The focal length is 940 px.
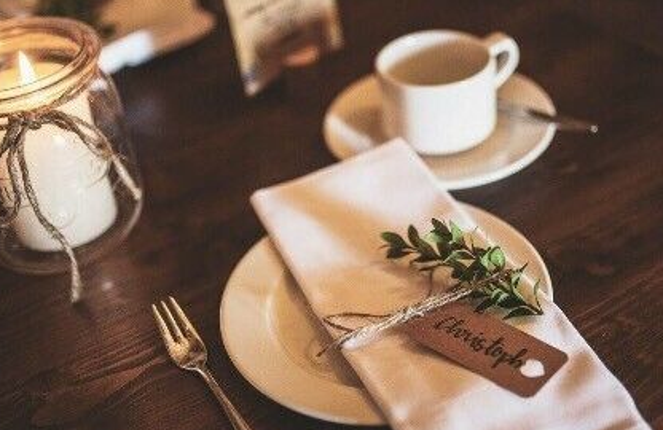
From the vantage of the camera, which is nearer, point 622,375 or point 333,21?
point 622,375

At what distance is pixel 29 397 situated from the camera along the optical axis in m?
0.66

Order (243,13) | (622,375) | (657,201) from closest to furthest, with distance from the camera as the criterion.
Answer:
(622,375) < (657,201) < (243,13)

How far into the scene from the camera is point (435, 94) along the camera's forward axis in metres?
0.76

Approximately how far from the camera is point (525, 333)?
0.60 meters

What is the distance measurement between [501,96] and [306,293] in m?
0.31

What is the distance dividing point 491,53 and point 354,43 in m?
0.23

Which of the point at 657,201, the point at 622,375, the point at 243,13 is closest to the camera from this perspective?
the point at 622,375

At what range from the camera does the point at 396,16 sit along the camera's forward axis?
1.05 meters

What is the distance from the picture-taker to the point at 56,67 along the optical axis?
2.50 feet

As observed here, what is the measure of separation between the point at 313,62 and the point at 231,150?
124 millimetres

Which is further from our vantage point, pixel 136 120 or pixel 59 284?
pixel 136 120

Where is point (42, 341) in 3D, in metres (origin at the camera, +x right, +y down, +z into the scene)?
(-0.22, 0.09, 0.71)

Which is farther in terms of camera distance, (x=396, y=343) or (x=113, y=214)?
(x=113, y=214)

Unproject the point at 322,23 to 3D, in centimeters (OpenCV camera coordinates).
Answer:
(-1, -20, 97)

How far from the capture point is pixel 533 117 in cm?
83

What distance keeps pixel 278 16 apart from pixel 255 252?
12.3 inches

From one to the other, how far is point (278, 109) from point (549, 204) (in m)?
0.30

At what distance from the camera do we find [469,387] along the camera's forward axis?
0.57 m

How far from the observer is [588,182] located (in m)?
0.77

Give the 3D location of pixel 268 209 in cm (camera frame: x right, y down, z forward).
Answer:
(-5, 0, 74)

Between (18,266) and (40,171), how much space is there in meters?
0.10

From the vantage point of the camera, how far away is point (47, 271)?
2.52 ft
